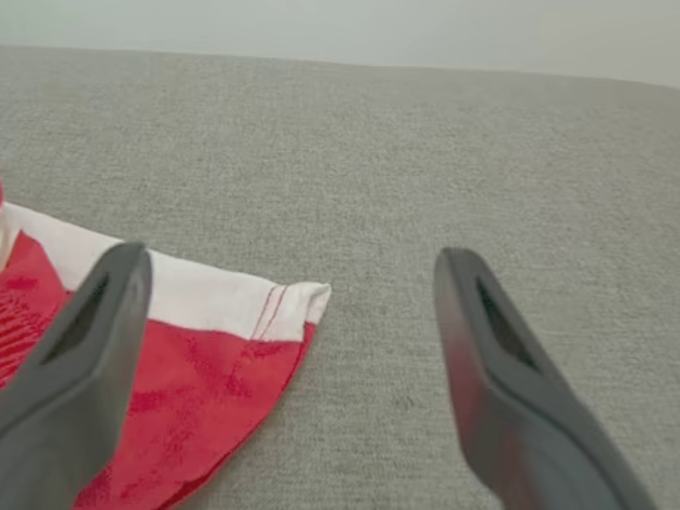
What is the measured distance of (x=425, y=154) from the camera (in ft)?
1.15

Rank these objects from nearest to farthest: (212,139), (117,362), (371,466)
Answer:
1. (117,362)
2. (371,466)
3. (212,139)

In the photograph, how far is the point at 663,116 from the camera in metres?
0.43

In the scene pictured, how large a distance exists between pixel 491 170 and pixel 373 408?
16.0cm

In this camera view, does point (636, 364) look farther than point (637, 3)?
No

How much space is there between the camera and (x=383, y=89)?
0.42m

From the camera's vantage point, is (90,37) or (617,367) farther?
(90,37)

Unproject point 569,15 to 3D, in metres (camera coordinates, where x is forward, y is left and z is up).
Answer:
(0.640, -0.204, 0.213)

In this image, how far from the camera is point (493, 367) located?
0.286 ft

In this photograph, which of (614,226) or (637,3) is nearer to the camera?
(614,226)

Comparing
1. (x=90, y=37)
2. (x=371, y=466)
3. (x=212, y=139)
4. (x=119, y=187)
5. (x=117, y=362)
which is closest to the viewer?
(x=117, y=362)

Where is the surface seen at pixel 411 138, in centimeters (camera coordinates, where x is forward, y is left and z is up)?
(36.1, -3.5, 5.8)

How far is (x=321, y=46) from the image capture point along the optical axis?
2.111 feet

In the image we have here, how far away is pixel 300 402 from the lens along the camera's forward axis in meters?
0.22

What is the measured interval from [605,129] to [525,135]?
0.05 meters

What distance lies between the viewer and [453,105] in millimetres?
410

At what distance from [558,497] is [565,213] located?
0.27 metres

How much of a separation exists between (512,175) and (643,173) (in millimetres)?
75

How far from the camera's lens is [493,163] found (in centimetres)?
35.2

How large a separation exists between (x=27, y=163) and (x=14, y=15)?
38.6cm

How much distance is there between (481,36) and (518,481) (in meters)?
0.62

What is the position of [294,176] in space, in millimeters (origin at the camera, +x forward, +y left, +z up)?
(317, 20, 34)

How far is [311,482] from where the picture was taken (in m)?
0.20
